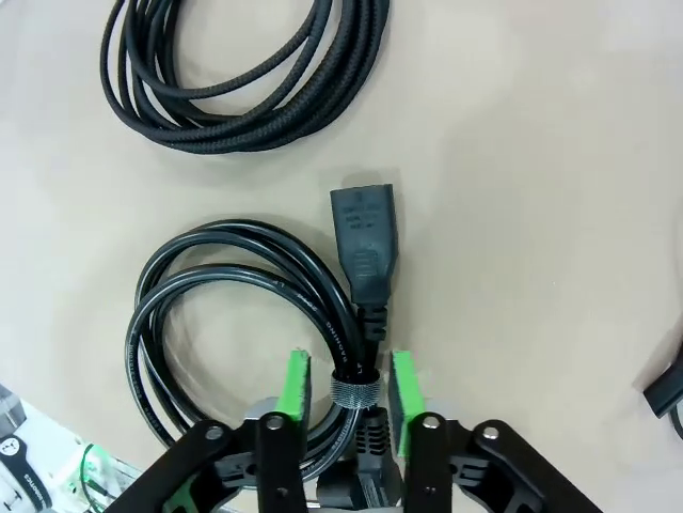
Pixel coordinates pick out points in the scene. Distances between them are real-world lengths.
Euclidean distance the spot at column 501, row 345 to the spot at column 53, row 482	0.609 meters
depth at the spot at column 154, row 302	0.167 meters
the spot at column 53, row 482 camera depth	0.382 meters
depth order the spot at column 620, row 210 vs the spot at column 501, row 345 - farther	the spot at column 501, row 345
the spot at column 517, row 390 depth from viewpoint	0.160 meters
the spot at column 154, row 302 / the spot at column 517, row 390 distance	0.173 meters
depth to the spot at column 678, row 239	0.123 meters
